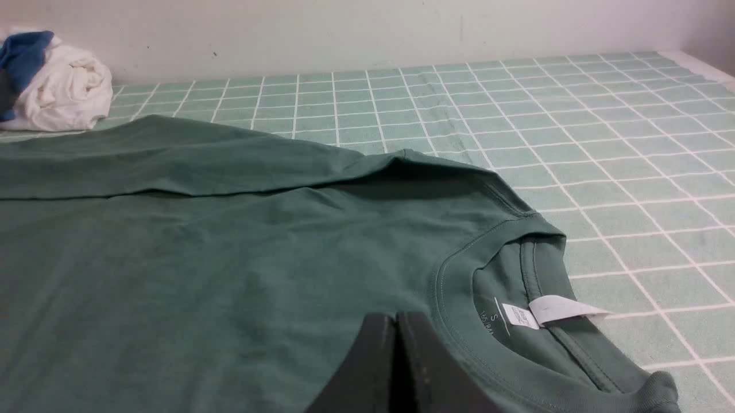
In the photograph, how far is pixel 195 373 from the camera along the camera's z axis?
0.982ft

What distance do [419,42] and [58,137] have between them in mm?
464

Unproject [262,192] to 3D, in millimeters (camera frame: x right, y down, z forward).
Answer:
(-103, -21, 464)

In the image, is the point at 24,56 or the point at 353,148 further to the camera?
the point at 24,56

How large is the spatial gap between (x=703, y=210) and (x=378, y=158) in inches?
10.42

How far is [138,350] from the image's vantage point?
31.5 centimetres

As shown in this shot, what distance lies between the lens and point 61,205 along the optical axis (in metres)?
0.458

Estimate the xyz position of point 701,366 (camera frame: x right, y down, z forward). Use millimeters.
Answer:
(180, 84, 290)

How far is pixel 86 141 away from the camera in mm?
568

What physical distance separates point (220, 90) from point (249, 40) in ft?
0.270

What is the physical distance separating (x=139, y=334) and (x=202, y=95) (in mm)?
430

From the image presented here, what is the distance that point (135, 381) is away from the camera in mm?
296

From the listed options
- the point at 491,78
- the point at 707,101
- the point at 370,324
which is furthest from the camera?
the point at 491,78

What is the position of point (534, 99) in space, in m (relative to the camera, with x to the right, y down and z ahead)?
(0.187, -0.140, 0.627)

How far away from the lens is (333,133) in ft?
1.864

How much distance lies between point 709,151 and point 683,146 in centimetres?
2.2

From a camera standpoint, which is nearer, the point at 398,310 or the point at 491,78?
the point at 398,310

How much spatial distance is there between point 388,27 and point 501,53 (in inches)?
6.57

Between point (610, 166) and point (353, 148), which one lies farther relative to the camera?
point (353, 148)

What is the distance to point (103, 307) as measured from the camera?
347 millimetres

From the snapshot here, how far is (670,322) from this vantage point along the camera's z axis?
319mm

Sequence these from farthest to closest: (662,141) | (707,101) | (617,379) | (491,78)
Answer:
(491,78) > (707,101) > (662,141) > (617,379)

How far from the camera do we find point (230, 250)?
39.4cm
